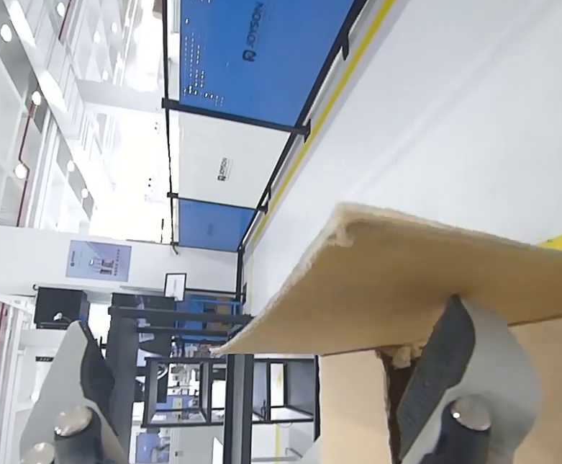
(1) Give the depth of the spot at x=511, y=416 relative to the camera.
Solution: About 6.7 cm.
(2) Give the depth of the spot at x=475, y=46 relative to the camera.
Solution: About 131.1 cm.
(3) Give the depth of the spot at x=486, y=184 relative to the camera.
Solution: About 114.2 cm.
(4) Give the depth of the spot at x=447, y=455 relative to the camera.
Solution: About 6.0 cm.
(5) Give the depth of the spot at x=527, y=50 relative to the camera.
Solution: About 108.2 cm.
